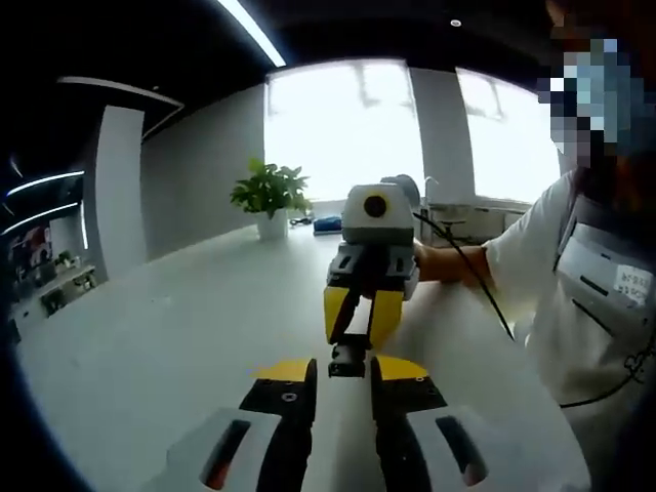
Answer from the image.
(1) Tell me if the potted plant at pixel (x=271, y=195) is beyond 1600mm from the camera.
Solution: No.
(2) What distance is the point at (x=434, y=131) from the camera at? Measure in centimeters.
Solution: 194.3cm.
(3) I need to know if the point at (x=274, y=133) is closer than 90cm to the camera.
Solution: No.
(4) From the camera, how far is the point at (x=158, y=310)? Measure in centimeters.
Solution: 31.6cm.
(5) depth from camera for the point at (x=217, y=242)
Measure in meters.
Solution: 1.059m.
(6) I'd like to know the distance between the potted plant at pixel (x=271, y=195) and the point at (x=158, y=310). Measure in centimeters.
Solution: 67.6cm.
